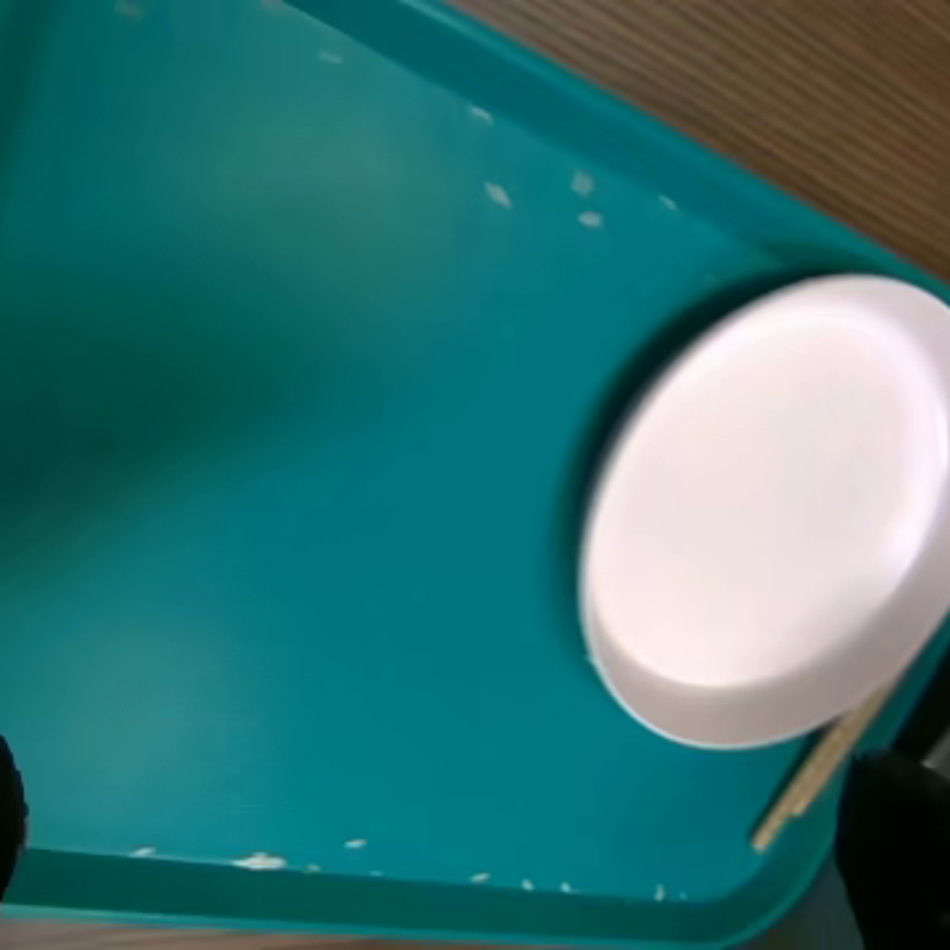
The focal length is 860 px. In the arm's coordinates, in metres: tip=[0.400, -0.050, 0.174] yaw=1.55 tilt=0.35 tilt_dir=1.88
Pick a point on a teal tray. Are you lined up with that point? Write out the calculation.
Teal tray: at (286, 328)
Spot straight below the gripper: (236, 397)
Gap right in the image: about 0.016 m
Gap up in the image: about 0.019 m
Image right, in the arm's axes = (cos(yaw), sin(yaw)) = (cos(1.55), sin(1.55)) = (0.021, 1.000)
Image up, in the arm's axes = (-sin(yaw), cos(yaw)) = (-1.000, 0.021)
Move = gap right * image right + gap up * image up = 0.016 * (0.021, 1.000) + 0.019 * (-1.000, 0.021) = (-0.019, 0.016) m
New position = tip + move = (0.400, -0.050) + (-0.019, 0.016) = (0.381, -0.034) m
Distance to move = sqrt((-0.019)^2 + 0.016^2) = 0.025 m
Lined up (within 0.02 m)? 0.025 >= 0.02, so no
